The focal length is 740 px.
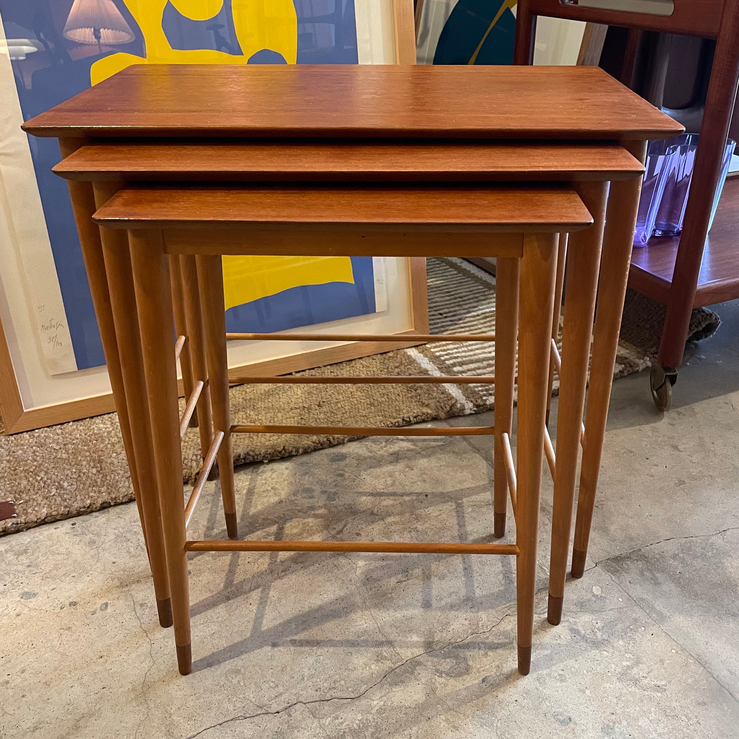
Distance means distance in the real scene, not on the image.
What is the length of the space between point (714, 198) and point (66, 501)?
1.29 metres

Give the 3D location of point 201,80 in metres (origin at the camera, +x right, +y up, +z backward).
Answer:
(-0.22, 0.38, -0.97)

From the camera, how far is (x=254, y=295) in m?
1.64

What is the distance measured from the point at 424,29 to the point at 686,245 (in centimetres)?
128

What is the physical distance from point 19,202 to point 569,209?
111 centimetres

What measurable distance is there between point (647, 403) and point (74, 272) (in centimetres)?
120

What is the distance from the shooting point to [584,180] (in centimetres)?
73

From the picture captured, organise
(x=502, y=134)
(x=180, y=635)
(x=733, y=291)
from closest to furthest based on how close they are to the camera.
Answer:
(x=502, y=134)
(x=180, y=635)
(x=733, y=291)

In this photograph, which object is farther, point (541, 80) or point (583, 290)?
point (541, 80)

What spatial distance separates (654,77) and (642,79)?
0.11ft

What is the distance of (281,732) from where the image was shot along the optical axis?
900mm

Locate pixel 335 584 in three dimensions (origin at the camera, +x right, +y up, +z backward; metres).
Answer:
(-0.05, -0.33, -1.13)

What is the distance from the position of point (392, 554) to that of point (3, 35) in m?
1.11

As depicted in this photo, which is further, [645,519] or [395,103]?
[645,519]

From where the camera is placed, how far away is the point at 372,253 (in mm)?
722

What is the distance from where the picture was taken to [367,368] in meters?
1.71

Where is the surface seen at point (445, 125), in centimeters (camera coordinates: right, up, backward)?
(8, 25, -75)

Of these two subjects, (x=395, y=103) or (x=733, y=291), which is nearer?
(x=395, y=103)

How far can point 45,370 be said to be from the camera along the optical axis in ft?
4.96

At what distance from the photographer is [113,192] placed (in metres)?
0.74

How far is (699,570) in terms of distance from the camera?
113 cm

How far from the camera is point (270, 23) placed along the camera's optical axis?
1.47 m

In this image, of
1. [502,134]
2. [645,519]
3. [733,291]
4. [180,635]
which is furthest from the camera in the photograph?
[733,291]
